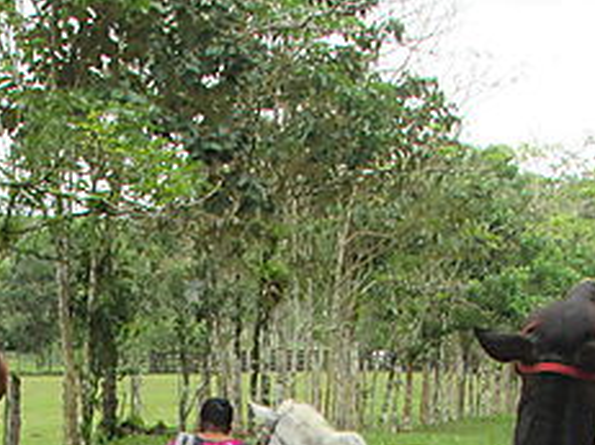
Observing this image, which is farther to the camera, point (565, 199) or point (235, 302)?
point (565, 199)

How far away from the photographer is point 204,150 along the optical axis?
14.9 meters

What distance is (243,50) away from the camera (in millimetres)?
15157

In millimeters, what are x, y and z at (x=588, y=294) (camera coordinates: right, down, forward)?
(717, 178, 3558)

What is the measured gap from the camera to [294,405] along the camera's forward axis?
299 inches

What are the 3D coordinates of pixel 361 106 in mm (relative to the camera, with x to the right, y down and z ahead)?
(919, -1672, 20482)

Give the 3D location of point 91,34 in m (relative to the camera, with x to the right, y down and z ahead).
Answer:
(-2.18, -1.99, 14.81)

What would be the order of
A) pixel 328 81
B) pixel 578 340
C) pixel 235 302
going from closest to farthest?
pixel 578 340 < pixel 328 81 < pixel 235 302

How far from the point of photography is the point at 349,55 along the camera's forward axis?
2004 centimetres

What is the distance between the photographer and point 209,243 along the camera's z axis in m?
21.7

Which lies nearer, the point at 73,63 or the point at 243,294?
the point at 73,63

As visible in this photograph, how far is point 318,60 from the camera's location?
19353 mm

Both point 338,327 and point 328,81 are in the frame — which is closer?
point 328,81

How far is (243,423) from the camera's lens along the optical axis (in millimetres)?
26389

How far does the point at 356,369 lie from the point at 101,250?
44.5 feet

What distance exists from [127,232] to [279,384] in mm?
5745

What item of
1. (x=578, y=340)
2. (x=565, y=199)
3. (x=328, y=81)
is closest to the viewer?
(x=578, y=340)

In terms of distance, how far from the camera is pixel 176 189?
13.7 meters

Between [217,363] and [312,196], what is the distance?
13.0ft

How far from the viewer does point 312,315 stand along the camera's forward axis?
27.2m

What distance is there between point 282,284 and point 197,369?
14.8 ft

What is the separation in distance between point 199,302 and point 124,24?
9594 millimetres

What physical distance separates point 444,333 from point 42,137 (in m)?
21.9
